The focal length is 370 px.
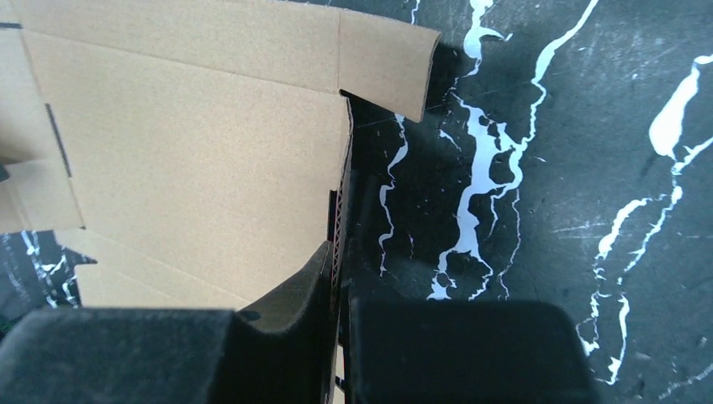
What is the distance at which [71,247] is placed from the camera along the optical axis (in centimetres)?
28.1

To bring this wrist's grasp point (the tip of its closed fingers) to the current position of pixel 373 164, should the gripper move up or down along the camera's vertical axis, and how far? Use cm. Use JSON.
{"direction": "up", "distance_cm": 3.6}

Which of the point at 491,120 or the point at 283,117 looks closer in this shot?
the point at 491,120

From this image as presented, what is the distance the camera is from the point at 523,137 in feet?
0.449

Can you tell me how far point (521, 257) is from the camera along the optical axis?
6.00 inches

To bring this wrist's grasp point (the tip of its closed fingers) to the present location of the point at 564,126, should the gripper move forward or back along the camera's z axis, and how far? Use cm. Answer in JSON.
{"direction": "back", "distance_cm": 1.9}

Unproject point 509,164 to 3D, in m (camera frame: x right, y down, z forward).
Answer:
(0.060, -0.016, 0.142)

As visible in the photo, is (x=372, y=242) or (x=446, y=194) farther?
(x=372, y=242)

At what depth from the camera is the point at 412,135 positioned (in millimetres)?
153

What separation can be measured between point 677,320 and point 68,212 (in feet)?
1.174

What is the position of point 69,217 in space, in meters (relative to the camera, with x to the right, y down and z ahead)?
(-0.212, 0.009, 0.265)

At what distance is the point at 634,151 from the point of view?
12.5 cm

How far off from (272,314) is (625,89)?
0.131 meters

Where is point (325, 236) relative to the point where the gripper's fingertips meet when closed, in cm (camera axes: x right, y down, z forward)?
(-0.8, -0.3, 3.4)

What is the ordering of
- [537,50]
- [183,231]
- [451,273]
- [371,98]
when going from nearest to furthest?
[537,50]
[371,98]
[451,273]
[183,231]

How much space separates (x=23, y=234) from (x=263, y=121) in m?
0.280

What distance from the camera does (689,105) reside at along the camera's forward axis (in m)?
0.116

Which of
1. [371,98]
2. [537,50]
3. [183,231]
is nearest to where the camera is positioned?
[537,50]

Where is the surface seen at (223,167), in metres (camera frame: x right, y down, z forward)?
(-0.071, -0.020, 0.193)

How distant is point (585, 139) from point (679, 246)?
5.1 centimetres

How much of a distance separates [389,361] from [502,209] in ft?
0.429

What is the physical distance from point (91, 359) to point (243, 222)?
0.176 m

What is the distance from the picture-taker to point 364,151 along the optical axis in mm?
164

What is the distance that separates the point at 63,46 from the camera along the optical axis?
0.208 metres

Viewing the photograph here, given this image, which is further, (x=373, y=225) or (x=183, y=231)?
(x=183, y=231)

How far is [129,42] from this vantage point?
0.616 ft

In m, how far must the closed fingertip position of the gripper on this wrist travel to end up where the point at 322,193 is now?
0.036
